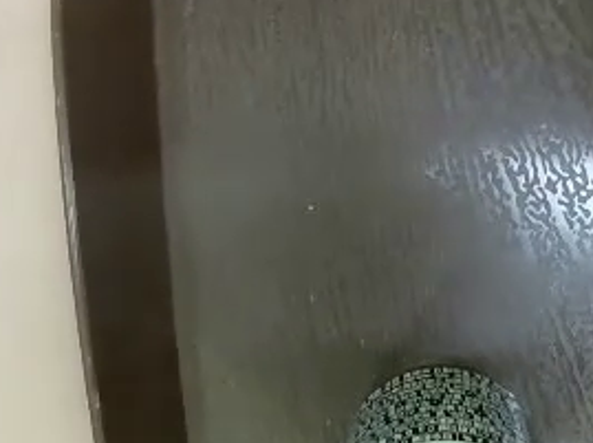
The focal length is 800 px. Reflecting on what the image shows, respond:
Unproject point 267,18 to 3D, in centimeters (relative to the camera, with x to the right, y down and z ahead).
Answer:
(-0.8, -5.4, 20.8)

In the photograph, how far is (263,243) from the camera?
0.216m

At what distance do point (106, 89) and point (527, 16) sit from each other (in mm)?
110

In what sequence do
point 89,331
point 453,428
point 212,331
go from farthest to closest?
point 212,331, point 89,331, point 453,428

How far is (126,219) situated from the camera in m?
0.209

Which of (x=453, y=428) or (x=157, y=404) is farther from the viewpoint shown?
(x=157, y=404)

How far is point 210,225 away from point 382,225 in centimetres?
4.6

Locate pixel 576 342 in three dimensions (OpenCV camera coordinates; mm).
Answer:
(77, 32, 210)

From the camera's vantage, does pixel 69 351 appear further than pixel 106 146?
Yes

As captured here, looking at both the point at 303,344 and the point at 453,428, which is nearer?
the point at 453,428

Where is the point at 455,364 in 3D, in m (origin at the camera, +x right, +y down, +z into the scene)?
(0.044, 0.039, 0.215)

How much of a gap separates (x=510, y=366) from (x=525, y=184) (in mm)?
51

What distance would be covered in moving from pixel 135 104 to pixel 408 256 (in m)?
0.083

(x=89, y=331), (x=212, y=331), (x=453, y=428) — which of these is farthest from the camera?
(x=212, y=331)

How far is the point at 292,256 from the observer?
0.708 feet

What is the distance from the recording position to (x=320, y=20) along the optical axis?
0.206 meters

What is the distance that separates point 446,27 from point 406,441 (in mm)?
106

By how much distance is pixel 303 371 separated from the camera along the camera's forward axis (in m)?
0.221

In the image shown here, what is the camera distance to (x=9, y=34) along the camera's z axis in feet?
0.724

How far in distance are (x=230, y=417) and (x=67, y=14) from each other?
0.394 ft

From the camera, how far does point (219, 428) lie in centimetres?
22.6

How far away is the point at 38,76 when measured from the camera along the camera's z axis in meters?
0.221

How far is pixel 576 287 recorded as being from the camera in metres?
0.208
